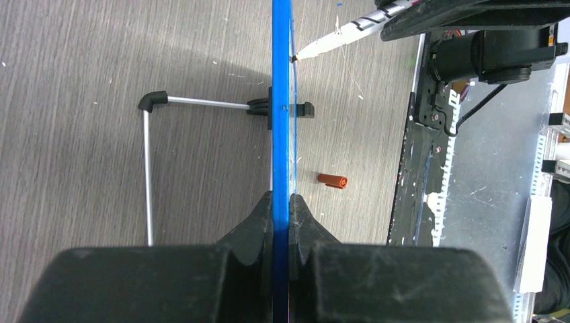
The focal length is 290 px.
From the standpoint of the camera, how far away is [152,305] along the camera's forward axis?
3.1 centimetres

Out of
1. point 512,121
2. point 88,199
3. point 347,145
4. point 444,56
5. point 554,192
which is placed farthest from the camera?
point 554,192

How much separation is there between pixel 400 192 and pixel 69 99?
0.411 metres

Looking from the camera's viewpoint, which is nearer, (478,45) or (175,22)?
(175,22)

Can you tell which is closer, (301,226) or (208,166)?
(301,226)

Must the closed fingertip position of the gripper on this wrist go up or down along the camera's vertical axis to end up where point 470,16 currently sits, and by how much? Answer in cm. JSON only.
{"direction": "up", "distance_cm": 8.9}

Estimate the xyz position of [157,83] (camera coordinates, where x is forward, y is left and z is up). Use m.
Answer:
(0.253, 0.111, 0.070)

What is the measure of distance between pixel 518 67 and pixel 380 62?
158mm

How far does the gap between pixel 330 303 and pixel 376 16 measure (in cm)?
15.3

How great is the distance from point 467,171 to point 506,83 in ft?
0.641

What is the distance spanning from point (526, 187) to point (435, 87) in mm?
415

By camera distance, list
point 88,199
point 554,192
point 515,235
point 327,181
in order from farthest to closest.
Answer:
point 554,192 → point 515,235 → point 327,181 → point 88,199

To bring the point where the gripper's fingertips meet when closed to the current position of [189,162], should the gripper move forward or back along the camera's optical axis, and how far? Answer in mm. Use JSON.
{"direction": "forward", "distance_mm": 123}

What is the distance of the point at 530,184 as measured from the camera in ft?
2.160

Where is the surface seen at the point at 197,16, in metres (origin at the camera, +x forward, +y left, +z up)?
(0.267, 0.080, 0.136)

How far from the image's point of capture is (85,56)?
0.739 ft

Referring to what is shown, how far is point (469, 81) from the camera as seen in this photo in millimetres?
500

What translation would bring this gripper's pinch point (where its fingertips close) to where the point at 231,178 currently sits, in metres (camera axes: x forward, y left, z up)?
(0.145, 0.051, 0.002)

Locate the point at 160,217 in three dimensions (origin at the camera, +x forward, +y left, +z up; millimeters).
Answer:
(263, 112, -49)

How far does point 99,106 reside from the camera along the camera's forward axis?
233mm

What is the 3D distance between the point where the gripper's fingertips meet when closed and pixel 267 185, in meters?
0.168

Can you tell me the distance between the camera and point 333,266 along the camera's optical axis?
3.3 centimetres

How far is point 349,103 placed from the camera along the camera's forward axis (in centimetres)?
36.9

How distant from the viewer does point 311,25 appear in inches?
13.04

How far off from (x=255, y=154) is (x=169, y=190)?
0.092 metres

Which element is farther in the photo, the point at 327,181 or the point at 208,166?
the point at 327,181

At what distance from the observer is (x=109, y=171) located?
23.9 centimetres
